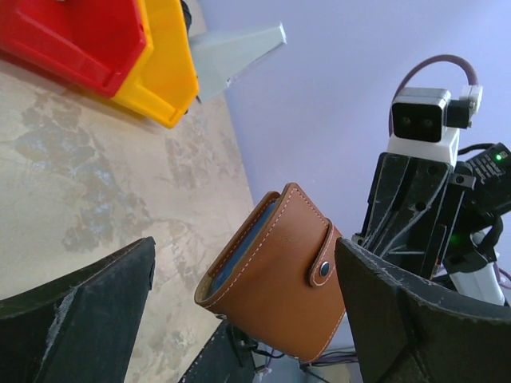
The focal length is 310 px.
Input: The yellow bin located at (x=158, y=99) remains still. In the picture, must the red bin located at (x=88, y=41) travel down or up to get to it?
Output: down
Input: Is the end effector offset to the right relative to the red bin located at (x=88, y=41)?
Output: yes
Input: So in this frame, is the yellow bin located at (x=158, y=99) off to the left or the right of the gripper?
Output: left
